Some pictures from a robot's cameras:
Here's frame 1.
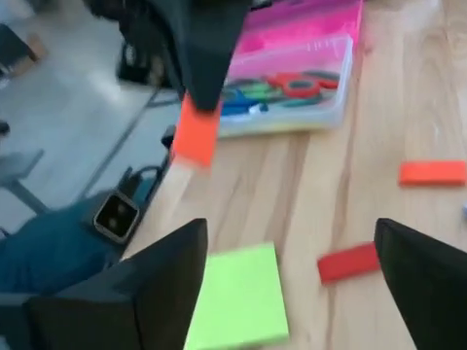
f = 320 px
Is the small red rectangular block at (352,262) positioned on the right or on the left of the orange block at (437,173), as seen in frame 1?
left
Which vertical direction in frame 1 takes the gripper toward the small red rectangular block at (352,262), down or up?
down
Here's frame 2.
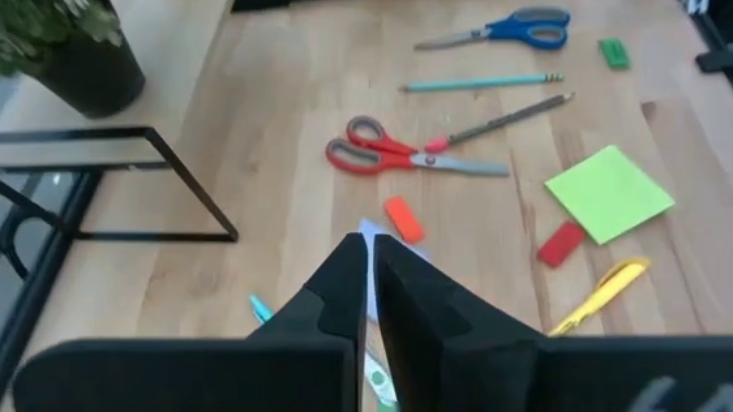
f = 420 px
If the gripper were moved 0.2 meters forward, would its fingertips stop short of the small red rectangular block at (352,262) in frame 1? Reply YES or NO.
NO
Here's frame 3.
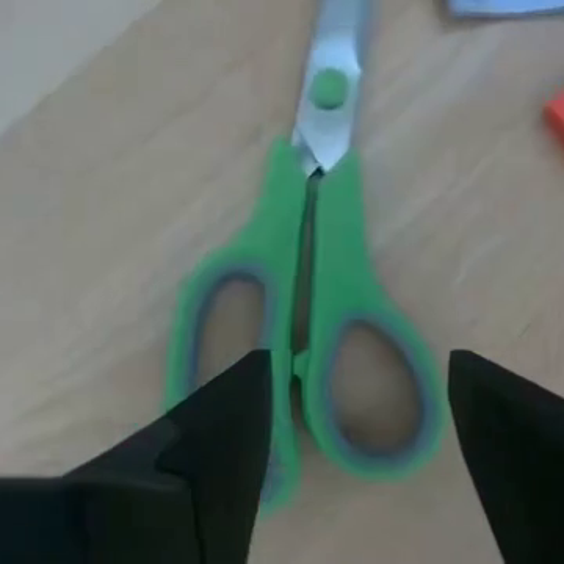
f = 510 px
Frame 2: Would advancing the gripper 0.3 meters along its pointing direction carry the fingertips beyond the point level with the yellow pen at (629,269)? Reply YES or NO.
YES
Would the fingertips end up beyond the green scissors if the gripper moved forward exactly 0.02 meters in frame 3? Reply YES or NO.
NO
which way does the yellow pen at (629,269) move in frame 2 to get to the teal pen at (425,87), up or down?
up
